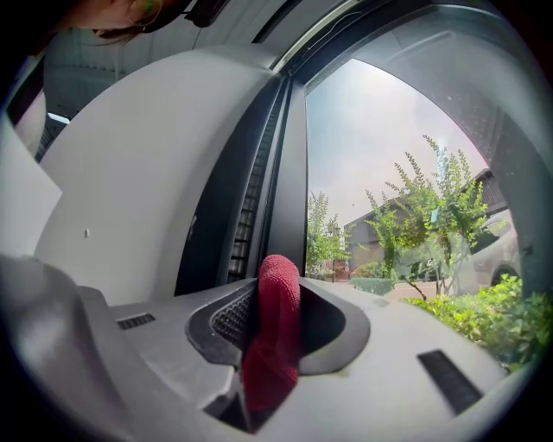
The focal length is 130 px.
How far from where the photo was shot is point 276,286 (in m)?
0.07

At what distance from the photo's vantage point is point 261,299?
78 millimetres

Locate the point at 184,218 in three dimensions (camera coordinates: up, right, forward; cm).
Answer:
(-0.2, -9.7, 11.7)

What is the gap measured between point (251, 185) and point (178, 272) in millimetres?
113

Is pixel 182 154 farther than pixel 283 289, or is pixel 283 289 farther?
pixel 182 154

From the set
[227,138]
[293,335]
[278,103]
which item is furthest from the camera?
[278,103]

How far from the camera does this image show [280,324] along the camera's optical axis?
0.07 metres

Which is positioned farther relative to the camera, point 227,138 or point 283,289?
point 227,138

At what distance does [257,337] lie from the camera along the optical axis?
7.7 cm

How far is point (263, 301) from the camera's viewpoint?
7.7 cm

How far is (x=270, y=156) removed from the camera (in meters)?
0.15

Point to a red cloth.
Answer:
(275, 345)

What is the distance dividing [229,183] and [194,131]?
9.6 centimetres

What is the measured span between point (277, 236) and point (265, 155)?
0.10 m

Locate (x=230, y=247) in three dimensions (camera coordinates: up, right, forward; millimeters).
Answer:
(-25, -39, 100)

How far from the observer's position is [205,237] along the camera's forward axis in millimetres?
120

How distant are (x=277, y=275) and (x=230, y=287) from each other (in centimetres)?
3.4

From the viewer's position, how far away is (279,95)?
0.743ft
